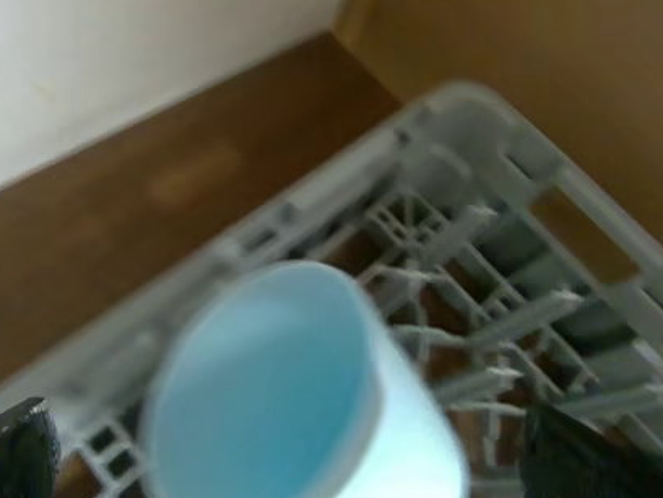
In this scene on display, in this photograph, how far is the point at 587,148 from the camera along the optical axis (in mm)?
337

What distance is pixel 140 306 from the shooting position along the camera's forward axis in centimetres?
18.1

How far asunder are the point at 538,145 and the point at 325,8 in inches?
7.82

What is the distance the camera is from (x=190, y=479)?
5.84 inches

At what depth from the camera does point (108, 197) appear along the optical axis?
0.30 metres

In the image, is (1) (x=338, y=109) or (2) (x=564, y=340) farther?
(1) (x=338, y=109)

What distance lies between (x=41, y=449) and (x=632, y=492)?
0.09m

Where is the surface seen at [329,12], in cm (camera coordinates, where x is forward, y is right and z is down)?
(39.5, -0.2, -17.9)

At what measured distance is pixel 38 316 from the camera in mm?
262

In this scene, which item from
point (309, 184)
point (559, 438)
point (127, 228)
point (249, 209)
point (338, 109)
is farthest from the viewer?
point (338, 109)

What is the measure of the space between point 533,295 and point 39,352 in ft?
0.92

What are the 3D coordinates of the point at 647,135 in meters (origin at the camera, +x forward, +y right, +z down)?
(0.309, 0.176, -0.064)

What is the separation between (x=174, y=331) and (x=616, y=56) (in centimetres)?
27.4

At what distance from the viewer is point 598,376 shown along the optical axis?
0.33 m

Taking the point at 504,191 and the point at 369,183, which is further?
the point at 504,191

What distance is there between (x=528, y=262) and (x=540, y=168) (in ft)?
0.21

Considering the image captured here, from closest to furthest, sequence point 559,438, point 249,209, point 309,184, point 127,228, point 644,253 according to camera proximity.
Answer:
point 559,438
point 309,184
point 644,253
point 127,228
point 249,209

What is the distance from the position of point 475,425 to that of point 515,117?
0.17 m

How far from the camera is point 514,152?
28.8cm

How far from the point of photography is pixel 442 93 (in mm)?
273

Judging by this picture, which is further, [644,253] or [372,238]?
[372,238]

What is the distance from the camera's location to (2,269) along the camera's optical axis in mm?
265

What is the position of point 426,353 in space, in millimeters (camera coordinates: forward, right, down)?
(293, 51, 57)
